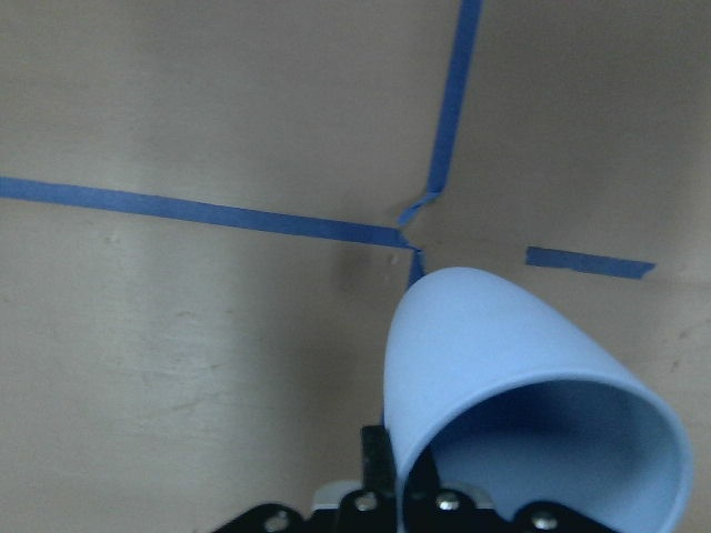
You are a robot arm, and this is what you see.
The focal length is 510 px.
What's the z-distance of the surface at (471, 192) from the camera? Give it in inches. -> 10.4
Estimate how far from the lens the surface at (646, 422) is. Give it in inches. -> 5.6
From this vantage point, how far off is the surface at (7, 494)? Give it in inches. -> 11.5
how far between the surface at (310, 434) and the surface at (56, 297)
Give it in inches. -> 6.1
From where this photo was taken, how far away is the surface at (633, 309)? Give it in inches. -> 11.4
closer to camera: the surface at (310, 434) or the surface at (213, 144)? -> surface at (213, 144)
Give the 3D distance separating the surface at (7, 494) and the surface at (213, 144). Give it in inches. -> 9.2
